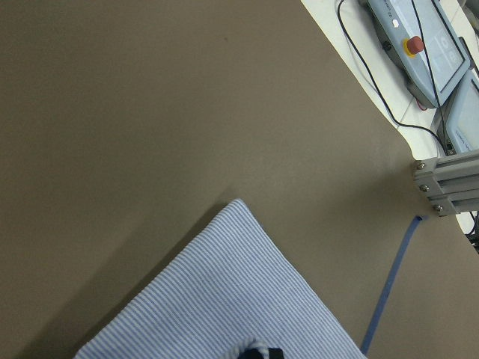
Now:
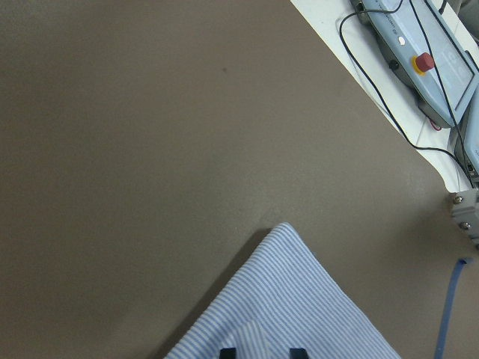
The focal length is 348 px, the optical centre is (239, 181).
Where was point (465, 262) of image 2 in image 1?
[421, 218]
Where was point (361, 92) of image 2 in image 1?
[344, 67]
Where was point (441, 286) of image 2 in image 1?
[397, 236]
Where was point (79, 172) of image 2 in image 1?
[110, 112]
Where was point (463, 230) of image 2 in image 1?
[422, 192]
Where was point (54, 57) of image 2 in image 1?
[92, 21]
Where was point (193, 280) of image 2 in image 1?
[191, 201]
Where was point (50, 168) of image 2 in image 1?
[89, 107]
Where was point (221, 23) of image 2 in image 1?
[226, 0]
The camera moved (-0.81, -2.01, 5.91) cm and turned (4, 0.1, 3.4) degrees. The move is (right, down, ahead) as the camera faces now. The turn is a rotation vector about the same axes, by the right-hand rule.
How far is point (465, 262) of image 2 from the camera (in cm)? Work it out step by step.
In image 1: (421, 218)
Lens distortion: small
Corrected for the turn = (421, 218) rotated by (-4, -0.1, -3.4) degrees = (424, 232)
Shift in x = 424 - 465 = -41 px
Pixels from centre = 424 - 239 = 185 px
Depth = (focal length × move right - pixels from centre × move ahead) / shift = (348 × (-0.81) - 185 × 5.91) / (-41) = (-281.88 - 1093.35) / (-41) = -1375.23 / (-41) = 33.5 cm
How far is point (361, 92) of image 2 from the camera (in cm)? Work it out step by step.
In image 1: (344, 67)
Lens distortion: small
Corrected for the turn = (344, 67) rotated by (-4, -0.1, -3.4) degrees = (335, 88)
Shift in x = 335 - 361 = -26 px
Pixels from centre = 335 - 239 = 96 px
Depth = (focal length × move right - pixels from centre × move ahead) / shift = (348 × (-0.81) - 96 × 5.91) / (-26) = (-281.88 - 567.36) / (-26) = -849.24 / (-26) = 32.7 cm
